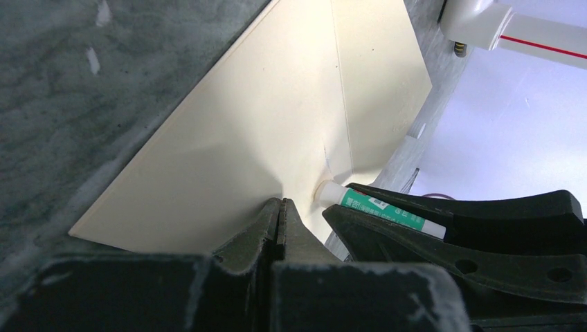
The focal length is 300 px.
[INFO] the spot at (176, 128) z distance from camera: 8.0 centimeters
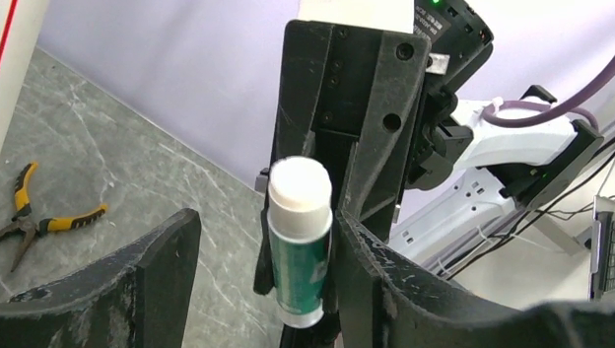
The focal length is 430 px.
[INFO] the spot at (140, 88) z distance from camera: 80.4 centimeters
